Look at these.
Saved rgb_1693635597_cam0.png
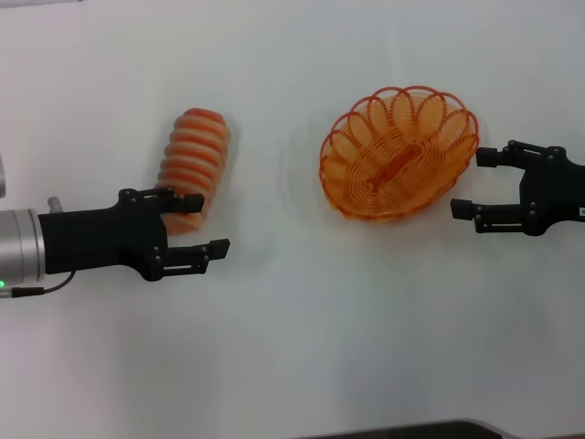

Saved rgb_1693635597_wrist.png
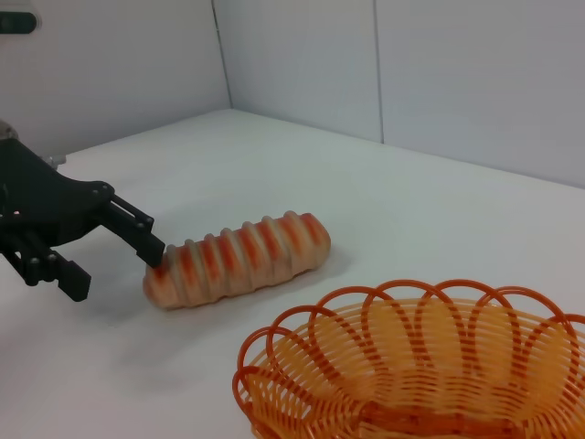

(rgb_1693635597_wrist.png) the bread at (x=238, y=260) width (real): 5.3 cm
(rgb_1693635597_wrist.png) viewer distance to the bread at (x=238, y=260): 41.2 cm
